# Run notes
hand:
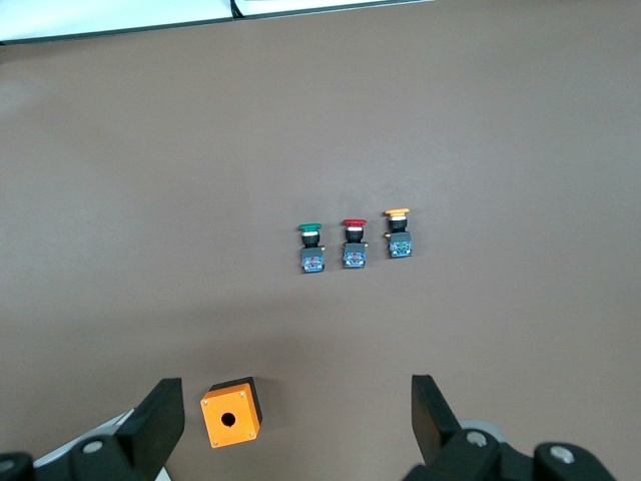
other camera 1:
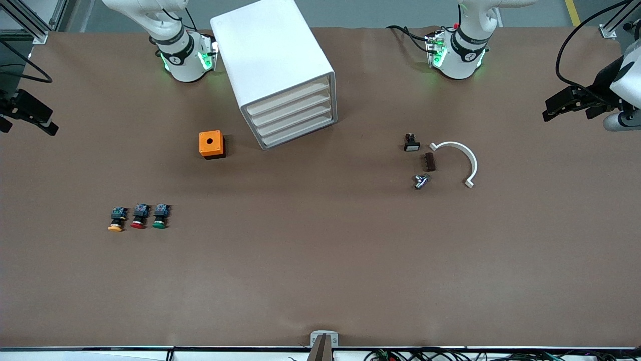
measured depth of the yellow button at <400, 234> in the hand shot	62.4 centimetres
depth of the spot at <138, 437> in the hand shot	11.5 centimetres
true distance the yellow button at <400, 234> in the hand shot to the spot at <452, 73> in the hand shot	28.3 centimetres
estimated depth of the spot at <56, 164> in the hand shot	65.5 centimetres
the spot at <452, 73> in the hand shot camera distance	63.9 centimetres
